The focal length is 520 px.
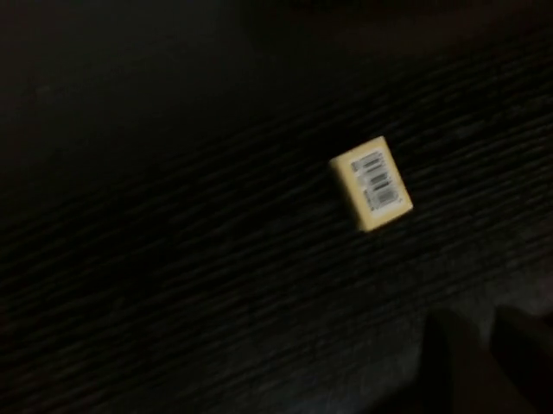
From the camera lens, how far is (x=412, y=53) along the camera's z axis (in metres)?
0.212

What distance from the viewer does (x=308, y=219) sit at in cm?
20.5

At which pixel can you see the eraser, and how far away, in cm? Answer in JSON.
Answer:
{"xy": [371, 183], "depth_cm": 20.5}

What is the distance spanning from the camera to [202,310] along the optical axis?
0.652ft

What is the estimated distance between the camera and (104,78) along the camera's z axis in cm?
19.3

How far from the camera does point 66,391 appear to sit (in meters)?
0.191

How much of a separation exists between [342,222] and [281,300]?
0.129 feet

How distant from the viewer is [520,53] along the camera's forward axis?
0.219 metres

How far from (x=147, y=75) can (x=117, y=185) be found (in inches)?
1.69

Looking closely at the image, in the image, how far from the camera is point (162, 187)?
0.197 meters

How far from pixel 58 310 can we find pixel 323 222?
104 millimetres

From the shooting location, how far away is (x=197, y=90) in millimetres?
199

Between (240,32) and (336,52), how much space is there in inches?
1.52

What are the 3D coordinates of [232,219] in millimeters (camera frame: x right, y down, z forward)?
(-16, 2, 200)

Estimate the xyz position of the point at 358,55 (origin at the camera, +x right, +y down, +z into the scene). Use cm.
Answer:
(3.4, -6.3, 20.9)
